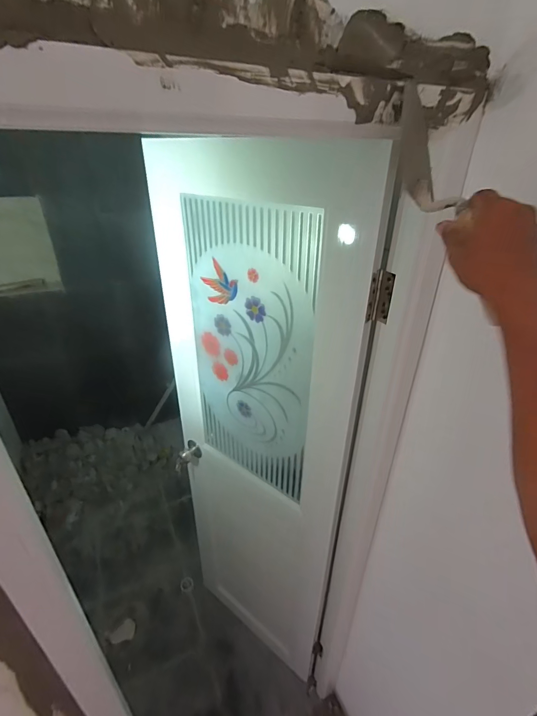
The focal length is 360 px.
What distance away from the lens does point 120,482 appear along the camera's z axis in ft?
7.280

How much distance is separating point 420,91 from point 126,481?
2.346 metres

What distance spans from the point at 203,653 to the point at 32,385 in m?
1.804

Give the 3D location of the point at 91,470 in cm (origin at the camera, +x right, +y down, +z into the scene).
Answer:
(-112.1, 71.4, 226.0)

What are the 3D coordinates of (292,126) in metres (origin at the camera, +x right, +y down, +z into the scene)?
(0.026, -0.246, 0.379)

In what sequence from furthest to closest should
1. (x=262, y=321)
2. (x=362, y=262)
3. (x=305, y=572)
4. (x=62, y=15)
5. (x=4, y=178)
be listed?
(x=4, y=178) → (x=305, y=572) → (x=262, y=321) → (x=362, y=262) → (x=62, y=15)

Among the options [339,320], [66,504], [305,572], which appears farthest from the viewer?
[66,504]

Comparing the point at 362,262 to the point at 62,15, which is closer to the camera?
the point at 62,15

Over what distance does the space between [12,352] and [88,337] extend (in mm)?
417

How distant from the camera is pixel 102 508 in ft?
6.830

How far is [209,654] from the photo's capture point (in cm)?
149.2

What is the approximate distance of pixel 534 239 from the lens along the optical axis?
1.080 feet

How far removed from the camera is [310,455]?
91.2cm

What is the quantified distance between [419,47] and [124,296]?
2206 millimetres

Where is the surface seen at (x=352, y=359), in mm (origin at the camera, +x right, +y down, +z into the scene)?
(166, 3, 710)

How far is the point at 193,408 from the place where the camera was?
3.876 ft

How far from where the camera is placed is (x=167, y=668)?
1.465 meters

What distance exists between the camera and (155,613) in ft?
5.321

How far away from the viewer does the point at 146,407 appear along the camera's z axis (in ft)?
8.501

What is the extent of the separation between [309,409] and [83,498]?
6.348ft

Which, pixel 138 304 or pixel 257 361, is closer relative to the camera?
pixel 257 361

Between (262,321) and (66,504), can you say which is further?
(66,504)

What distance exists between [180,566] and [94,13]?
2.046 meters
